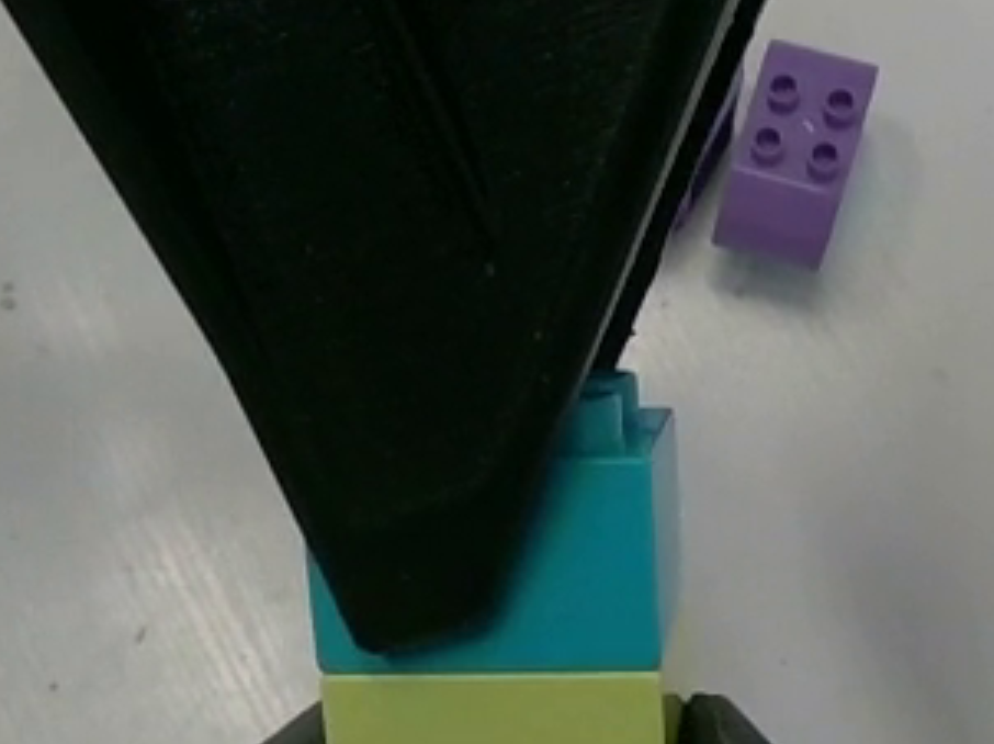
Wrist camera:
Pulled directly away from the camera, would the teal brick at (594, 590) lead the way ahead of the purple brick at (804, 113)? no
An instruction says 'move ___ from the purple brick at (804, 113) to reach the teal brick at (594, 590)' in the camera's view. Which word would make it wrong, right or left? right
If the purple brick at (804, 113) tows the teal brick at (594, 590) behind it, which way is the pair heading in the image, right or left? right
Compared with the teal brick at (594, 590), does the purple brick at (804, 113) have more room between it and the photo's bottom edge? yes
Turn the image a quarter turn anticlockwise: which of the teal brick at (594, 590) or the purple brick at (804, 113) is then nearer the right-hand edge? the teal brick
